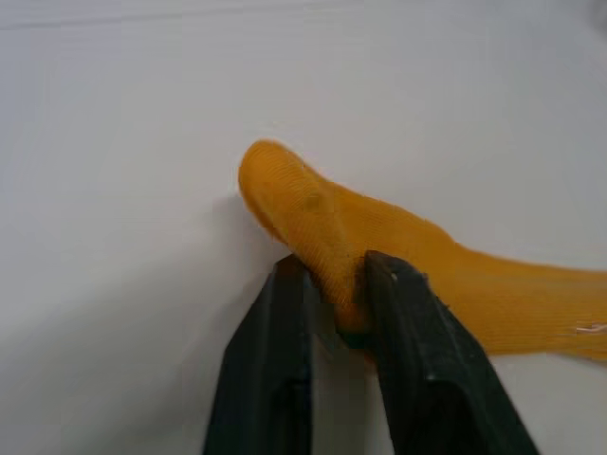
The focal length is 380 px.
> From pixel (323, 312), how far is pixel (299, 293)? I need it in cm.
2.4 cm.
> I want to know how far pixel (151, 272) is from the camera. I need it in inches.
3.8 in.
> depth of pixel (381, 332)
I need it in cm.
7.2 cm.
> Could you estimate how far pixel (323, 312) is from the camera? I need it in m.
0.094 m.
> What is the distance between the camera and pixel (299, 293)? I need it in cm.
7.2 cm.
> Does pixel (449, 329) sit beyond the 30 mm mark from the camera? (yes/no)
Yes.
